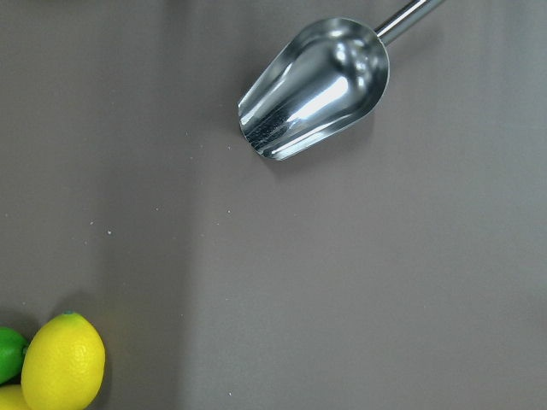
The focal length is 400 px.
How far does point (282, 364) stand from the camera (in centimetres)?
39.6

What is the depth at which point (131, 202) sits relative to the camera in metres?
0.389

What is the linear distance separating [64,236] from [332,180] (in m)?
0.270

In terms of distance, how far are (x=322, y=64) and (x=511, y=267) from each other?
0.911ft

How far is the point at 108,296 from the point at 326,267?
218 mm

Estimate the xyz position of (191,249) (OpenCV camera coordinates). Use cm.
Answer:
(-8.2, 4.6, 39.2)

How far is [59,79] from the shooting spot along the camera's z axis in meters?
0.386

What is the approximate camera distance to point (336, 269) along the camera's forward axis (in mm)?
396

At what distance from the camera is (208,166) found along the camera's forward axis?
39.1 centimetres

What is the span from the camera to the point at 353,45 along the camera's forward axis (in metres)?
0.362

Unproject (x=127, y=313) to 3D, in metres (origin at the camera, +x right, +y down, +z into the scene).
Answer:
(-0.145, 0.109, 0.391)

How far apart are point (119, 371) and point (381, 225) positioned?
0.299 m

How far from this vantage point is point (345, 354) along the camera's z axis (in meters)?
0.397

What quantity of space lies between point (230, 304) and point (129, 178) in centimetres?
15.9

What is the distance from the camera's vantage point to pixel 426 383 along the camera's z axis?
400 mm

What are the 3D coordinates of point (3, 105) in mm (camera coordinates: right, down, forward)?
(-264, -96, 384)

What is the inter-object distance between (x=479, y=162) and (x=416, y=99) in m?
0.090

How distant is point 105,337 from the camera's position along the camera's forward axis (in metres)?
0.391
